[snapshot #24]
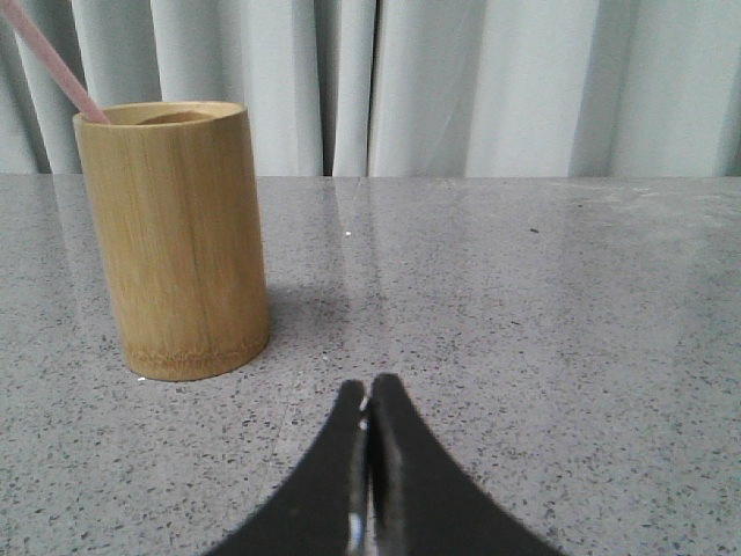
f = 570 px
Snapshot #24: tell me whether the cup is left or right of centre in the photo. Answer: left
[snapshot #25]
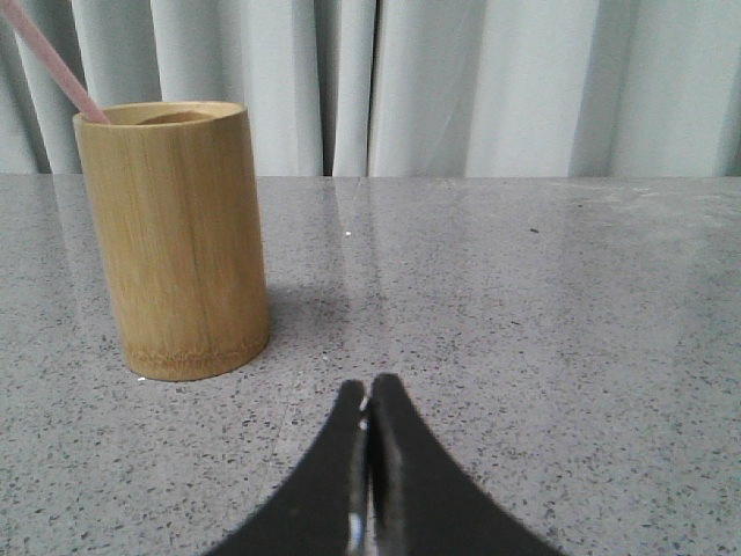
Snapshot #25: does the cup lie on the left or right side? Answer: left
